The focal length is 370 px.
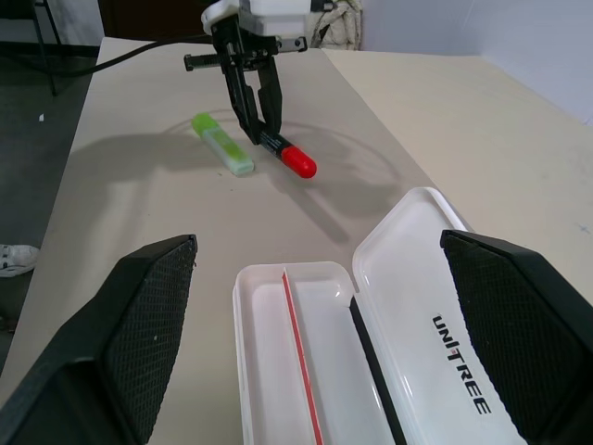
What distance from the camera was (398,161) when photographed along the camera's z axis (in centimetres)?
43.5

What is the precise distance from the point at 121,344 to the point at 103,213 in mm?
291

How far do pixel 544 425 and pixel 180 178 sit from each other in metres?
0.35

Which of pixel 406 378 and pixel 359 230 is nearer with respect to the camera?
pixel 406 378

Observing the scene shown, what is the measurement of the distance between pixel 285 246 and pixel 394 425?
0.16 m

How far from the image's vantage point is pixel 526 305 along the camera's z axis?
0.222 feet

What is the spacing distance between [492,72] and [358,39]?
62.6cm

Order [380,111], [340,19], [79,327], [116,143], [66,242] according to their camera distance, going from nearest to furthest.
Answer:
[79,327] → [66,242] → [116,143] → [380,111] → [340,19]

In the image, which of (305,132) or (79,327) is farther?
(305,132)

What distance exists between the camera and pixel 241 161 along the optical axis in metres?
0.38

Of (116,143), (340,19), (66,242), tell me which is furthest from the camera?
(340,19)

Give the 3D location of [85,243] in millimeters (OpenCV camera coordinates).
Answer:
(-165, 17, 292)

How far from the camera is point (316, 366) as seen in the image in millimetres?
237

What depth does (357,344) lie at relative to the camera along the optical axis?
0.25 metres

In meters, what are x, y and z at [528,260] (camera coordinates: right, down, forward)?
(0.048, 0.008, 0.074)

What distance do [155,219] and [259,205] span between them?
0.10m

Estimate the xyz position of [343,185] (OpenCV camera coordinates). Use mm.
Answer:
(55, -38, 386)

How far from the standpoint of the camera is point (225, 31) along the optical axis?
0.992ft

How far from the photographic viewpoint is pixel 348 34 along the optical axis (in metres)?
1.20

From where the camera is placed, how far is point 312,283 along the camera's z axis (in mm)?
286

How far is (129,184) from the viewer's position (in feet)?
1.15

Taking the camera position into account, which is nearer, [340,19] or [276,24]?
[276,24]

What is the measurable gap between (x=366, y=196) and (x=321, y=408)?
0.718ft
